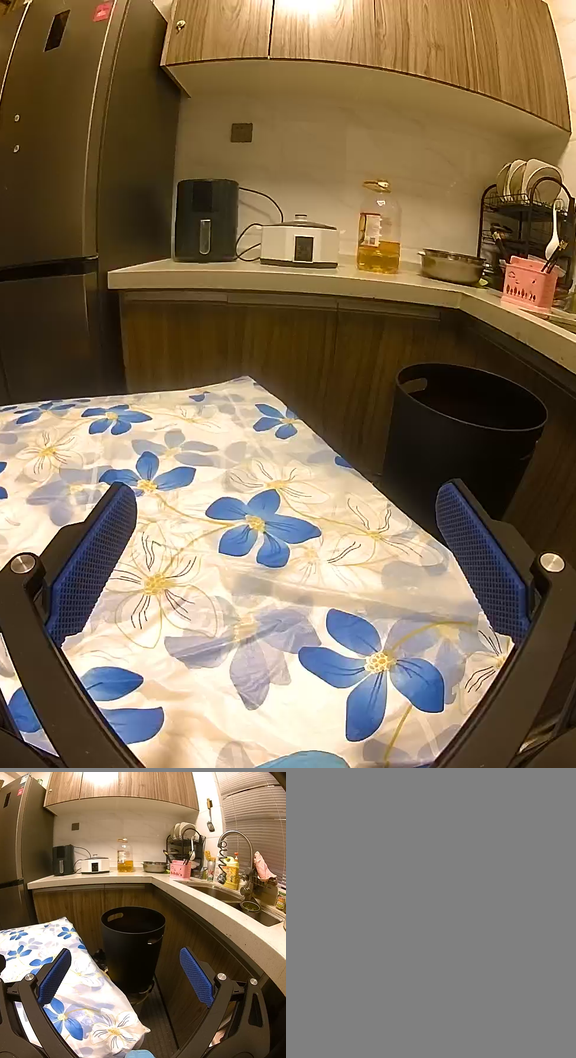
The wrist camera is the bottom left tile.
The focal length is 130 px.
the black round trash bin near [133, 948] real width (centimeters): 18.6
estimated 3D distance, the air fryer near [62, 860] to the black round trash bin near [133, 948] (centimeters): 112.4
